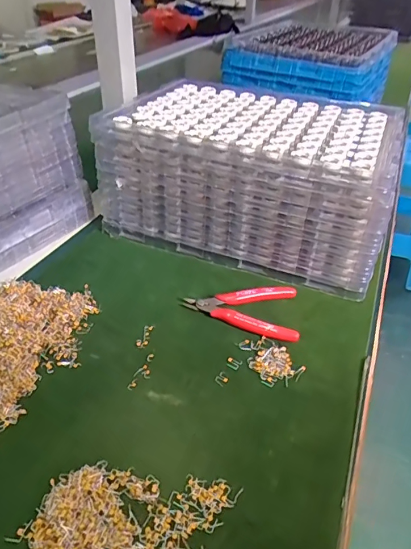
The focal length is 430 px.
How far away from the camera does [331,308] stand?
0.495 m

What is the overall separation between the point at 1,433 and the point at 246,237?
0.316 meters

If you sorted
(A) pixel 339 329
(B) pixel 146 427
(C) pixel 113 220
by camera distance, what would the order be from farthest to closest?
(C) pixel 113 220 > (A) pixel 339 329 > (B) pixel 146 427

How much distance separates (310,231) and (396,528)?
0.814 m

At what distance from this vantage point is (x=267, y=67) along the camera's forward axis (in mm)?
817

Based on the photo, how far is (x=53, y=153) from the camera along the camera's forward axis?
0.530 m

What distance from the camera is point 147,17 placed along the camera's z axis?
7.202 feet

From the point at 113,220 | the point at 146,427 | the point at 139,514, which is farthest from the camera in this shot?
the point at 113,220

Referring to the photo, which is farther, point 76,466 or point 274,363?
point 274,363

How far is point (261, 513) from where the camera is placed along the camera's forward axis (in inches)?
12.20

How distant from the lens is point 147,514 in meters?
0.303

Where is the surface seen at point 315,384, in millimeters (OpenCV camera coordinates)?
(102, 102, 401)

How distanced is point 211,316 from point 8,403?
0.208 meters

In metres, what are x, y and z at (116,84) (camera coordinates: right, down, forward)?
(-0.128, -0.273, 0.623)

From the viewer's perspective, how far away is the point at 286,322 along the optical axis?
475 millimetres

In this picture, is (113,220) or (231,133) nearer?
(231,133)

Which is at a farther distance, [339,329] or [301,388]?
[339,329]

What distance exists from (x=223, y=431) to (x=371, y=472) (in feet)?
2.785

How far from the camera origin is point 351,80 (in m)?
0.755

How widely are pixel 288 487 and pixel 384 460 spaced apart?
0.875m

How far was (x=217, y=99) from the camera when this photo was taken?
62.5 cm

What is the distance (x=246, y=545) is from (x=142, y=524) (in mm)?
72

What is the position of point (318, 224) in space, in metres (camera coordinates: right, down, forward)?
(0.120, -0.054, 0.462)
